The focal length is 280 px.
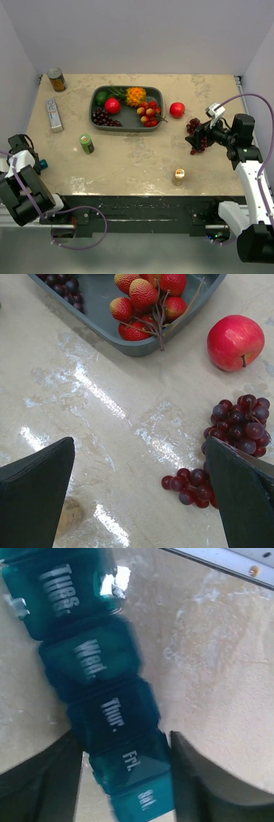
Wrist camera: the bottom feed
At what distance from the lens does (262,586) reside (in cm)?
14.8

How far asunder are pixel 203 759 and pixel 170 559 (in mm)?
93

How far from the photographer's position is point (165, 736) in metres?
0.135

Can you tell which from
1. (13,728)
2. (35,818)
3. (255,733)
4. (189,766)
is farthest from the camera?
(255,733)

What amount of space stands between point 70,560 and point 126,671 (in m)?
0.048

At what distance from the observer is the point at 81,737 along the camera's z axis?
0.124 m

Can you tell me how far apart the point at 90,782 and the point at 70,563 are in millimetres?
121

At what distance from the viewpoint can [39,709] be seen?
14.2 centimetres

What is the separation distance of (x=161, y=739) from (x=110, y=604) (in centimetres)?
6.6

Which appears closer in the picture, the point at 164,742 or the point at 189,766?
the point at 189,766

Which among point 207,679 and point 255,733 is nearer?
point 207,679

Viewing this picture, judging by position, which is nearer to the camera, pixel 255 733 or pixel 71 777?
pixel 71 777

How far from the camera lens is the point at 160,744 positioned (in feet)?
0.430

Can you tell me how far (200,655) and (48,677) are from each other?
82 millimetres

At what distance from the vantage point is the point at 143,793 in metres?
0.136

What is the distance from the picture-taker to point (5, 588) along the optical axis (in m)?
0.120

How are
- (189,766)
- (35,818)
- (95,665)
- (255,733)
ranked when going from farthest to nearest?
1. (255,733)
2. (95,665)
3. (189,766)
4. (35,818)

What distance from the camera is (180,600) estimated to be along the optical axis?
140 millimetres

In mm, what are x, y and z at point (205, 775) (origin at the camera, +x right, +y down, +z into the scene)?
(21, 28, 85)

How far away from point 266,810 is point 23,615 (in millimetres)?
102

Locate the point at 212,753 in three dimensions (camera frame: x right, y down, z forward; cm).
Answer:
(5.0, 4.5, 18.0)

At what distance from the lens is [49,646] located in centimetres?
11.1

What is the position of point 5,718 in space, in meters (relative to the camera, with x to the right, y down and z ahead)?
(-0.066, 0.017, 0.139)
